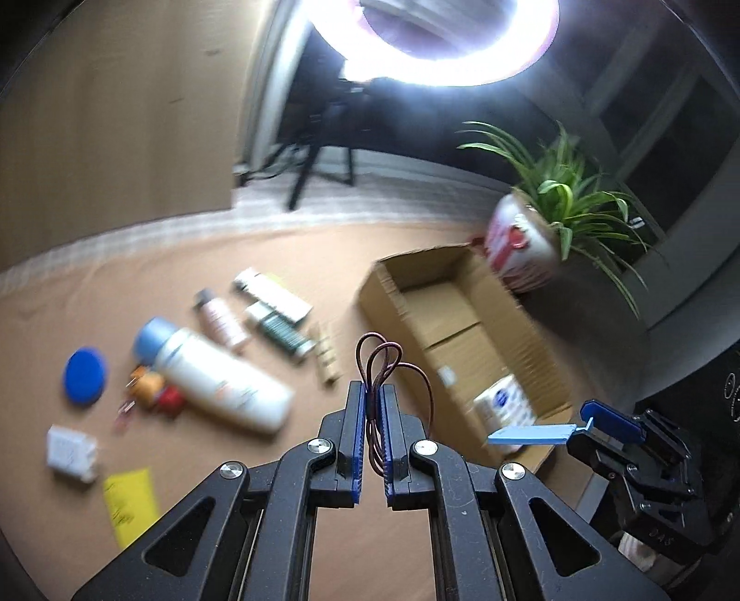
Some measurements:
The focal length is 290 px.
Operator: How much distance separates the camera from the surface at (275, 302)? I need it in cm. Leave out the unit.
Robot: 25.9
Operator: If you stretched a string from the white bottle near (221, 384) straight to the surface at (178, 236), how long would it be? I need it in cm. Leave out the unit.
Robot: 19.5
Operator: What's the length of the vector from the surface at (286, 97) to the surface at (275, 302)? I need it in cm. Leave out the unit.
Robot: 32.0
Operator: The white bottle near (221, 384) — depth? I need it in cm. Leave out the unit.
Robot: 19.0
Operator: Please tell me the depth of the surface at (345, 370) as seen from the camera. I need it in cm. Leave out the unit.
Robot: 26.0
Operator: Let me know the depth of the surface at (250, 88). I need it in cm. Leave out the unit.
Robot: 26.8
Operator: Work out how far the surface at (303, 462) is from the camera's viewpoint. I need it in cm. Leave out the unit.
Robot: 6.9
